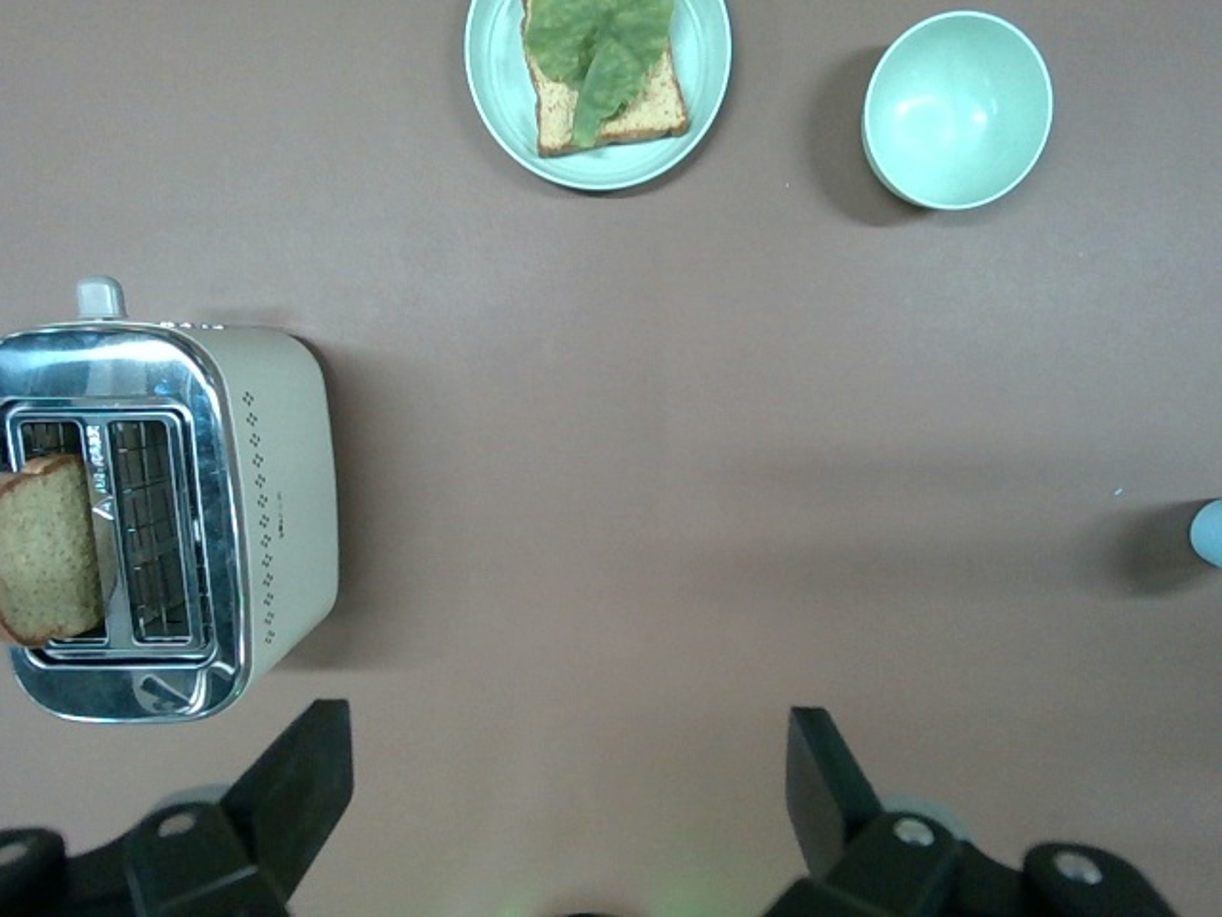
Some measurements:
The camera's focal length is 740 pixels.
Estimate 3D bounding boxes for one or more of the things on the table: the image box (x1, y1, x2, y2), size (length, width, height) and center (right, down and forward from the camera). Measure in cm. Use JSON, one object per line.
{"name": "light blue object", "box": [863, 11, 1054, 210], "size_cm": [13.3, 12.7, 4.3], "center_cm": [25.6, -25.8, 55.7]}

